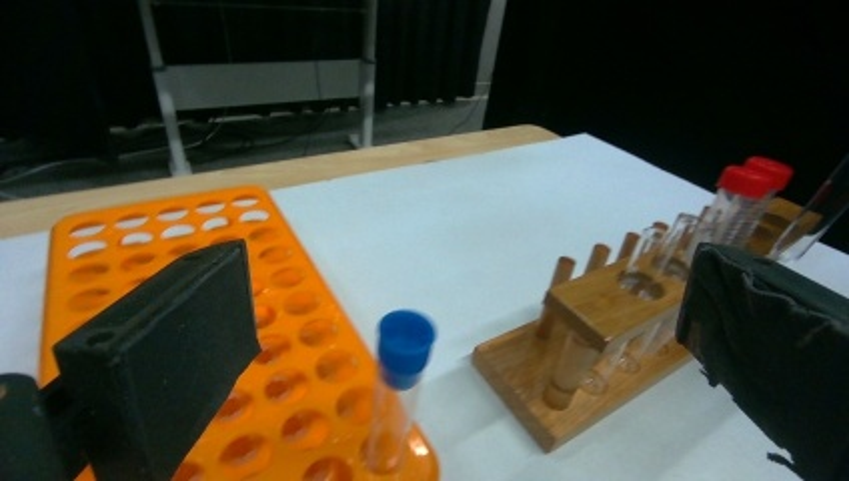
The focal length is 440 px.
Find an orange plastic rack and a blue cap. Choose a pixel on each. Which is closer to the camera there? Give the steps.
Orange plastic rack: pixel (287, 431), depth ≈ 17.0 cm
Blue cap: pixel (405, 329), depth ≈ 12.2 cm
Comparison: 12.2 < 17.0
Answer: blue cap
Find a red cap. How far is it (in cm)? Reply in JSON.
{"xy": [765, 165], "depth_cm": 22.8}
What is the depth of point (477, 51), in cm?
256.9
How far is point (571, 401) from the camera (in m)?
0.23
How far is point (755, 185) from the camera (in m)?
0.21
